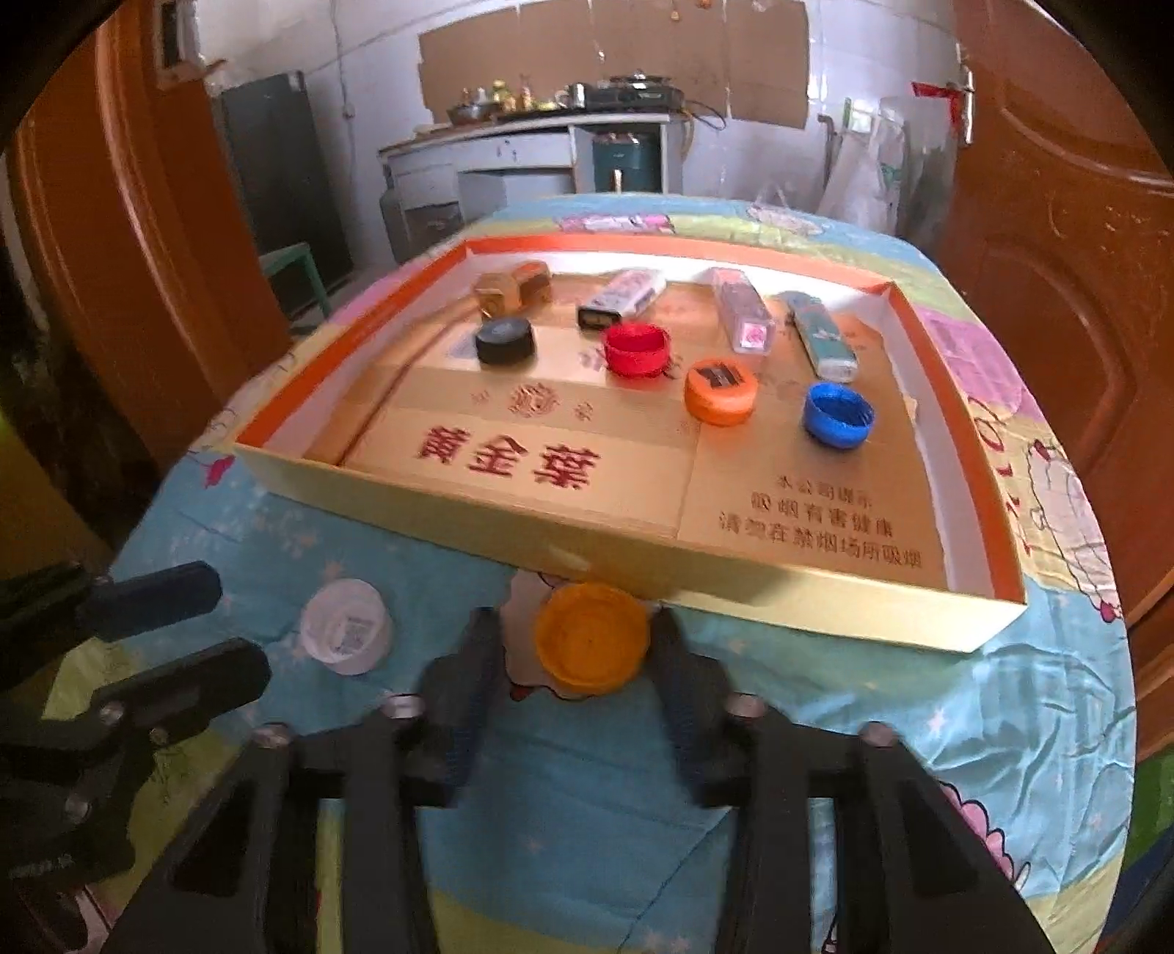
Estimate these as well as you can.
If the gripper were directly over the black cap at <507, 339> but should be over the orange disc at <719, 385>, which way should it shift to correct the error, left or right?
right
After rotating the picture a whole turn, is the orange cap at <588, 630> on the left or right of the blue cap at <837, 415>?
left
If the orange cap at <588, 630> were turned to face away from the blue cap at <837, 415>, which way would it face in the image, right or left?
left
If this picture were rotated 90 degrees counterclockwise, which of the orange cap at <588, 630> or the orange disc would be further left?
the orange disc
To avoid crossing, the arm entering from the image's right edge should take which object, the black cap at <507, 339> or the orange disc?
the orange disc
